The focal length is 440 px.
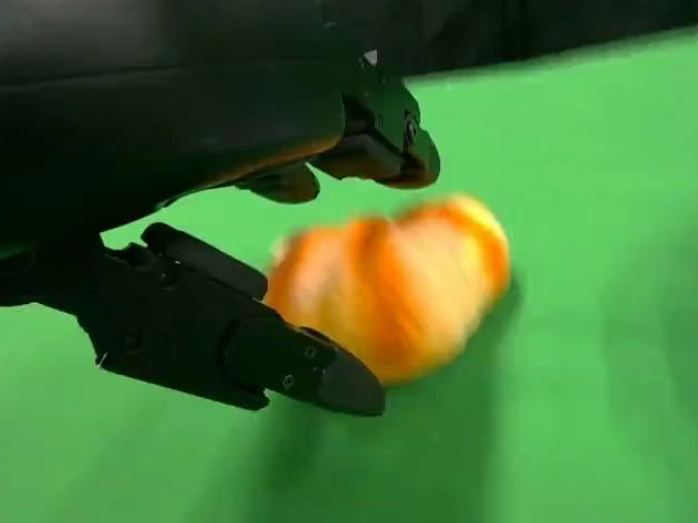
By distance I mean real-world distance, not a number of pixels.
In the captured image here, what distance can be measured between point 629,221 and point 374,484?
15.6 centimetres

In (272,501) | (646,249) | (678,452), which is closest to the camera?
(678,452)

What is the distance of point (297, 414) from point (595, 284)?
125 mm

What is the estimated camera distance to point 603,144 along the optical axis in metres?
0.243

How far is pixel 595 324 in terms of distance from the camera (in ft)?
0.501

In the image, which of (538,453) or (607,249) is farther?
(607,249)

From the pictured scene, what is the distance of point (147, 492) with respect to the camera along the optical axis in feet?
0.514

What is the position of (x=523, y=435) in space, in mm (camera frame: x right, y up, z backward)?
(53, -52, -130)

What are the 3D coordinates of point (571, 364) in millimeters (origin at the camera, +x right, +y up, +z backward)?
(74, -34, -143)

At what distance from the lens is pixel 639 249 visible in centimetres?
17.5

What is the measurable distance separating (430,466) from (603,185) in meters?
0.167

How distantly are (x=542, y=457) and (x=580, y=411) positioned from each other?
0.019m

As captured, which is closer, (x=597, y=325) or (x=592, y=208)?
(x=597, y=325)

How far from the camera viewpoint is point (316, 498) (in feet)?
0.443

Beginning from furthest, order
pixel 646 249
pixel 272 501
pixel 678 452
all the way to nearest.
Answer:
pixel 646 249
pixel 272 501
pixel 678 452

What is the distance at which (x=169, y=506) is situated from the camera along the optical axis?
0.488ft

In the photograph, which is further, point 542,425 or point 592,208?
point 592,208

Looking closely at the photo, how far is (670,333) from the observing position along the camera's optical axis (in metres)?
0.141

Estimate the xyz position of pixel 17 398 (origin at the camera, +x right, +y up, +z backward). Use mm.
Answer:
(-176, -73, -230)

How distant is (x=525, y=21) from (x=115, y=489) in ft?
2.440

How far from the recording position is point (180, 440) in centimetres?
17.1

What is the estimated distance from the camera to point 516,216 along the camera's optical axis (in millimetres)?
217

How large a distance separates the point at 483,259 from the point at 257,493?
4.42 inches
